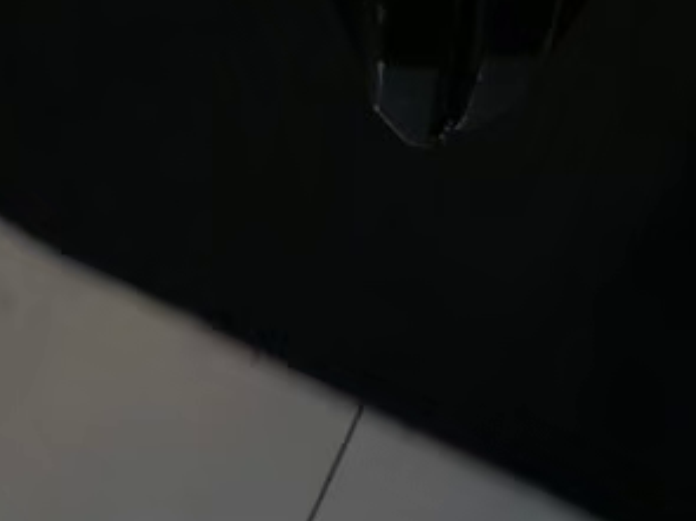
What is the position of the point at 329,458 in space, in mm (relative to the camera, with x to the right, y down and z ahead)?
(-12, 125, 597)

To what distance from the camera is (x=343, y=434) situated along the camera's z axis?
1.954ft

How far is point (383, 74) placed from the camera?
0.08m

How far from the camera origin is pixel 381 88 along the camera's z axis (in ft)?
0.28

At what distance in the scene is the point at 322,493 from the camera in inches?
23.53

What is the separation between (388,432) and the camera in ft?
1.94

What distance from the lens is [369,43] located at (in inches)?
3.19

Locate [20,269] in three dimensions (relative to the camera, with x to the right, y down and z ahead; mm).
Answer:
(-213, 6, 611)

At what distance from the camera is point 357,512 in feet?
1.95

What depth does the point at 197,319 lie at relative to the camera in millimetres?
600

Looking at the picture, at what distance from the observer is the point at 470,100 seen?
86 millimetres
